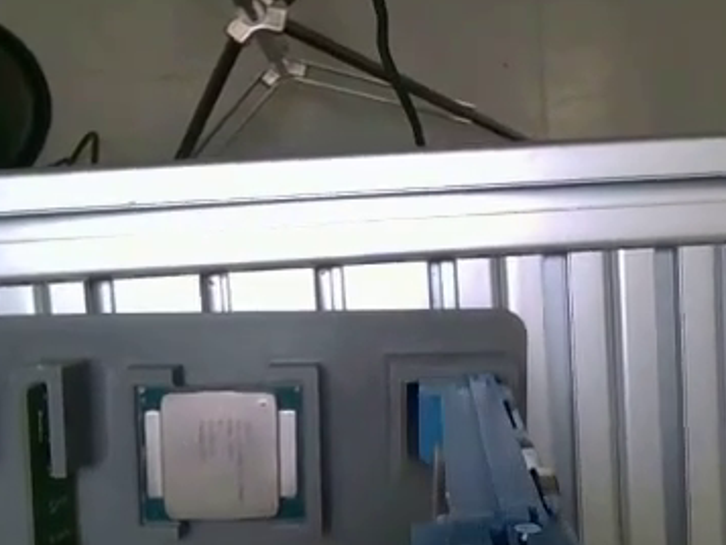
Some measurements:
what is distance of pixel (708, 417) to the camera
[inches]
About 11.3 in.
Camera-to-pixel (263, 94) range? [inches]
About 43.0 in.
Camera-to-pixel (279, 466) range? [inches]
About 10.3 in.
For this image, is pixel (51, 358) less than 5 in away from the camera? (Y/N)
N.
Find the distance between pixel (263, 94) and pixel (682, 232). [inches]
About 34.2 in.
So how far away from us is pixel (92, 499) in this picture? [inches]
About 10.8 in.
Tell me the distance from the viewpoint to pixel (682, 232). [inches]
About 11.4 in.
